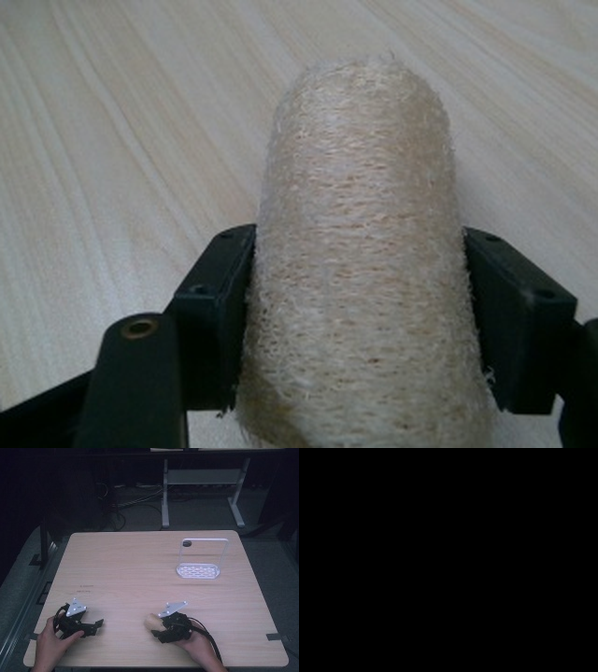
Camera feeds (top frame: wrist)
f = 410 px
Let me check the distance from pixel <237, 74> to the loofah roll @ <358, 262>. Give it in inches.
Around 5 in
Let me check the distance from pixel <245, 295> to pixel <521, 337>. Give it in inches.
Around 2 in
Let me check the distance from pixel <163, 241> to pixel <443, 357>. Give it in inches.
Around 4 in
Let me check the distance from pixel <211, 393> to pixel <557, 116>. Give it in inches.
Around 5 in
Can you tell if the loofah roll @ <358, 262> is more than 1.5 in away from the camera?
Yes
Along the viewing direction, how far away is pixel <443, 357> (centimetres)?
Around 6 cm
